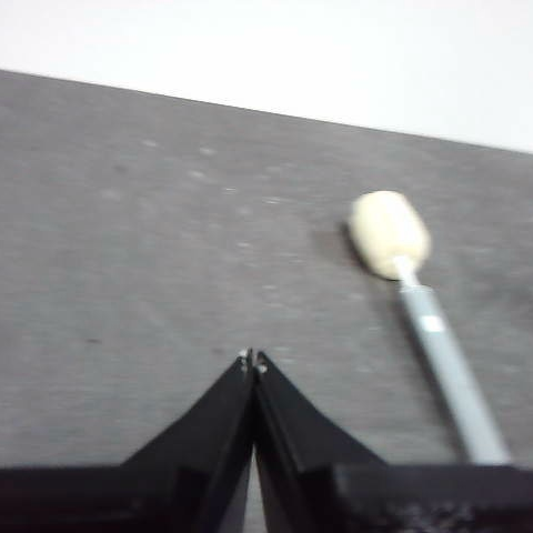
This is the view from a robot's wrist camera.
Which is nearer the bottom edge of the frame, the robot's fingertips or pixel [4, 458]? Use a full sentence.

Pixel [4, 458] is nearer the bottom of the frame than the robot's fingertips.

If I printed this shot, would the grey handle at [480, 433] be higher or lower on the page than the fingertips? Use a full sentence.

In the shot, the grey handle at [480, 433] appears lower than the fingertips.

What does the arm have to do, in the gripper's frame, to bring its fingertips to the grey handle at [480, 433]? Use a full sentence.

Your fingertips get to the grey handle if you move the hand 12 centimeters to the right, 11 centimeters down and 11 centimeters forward.

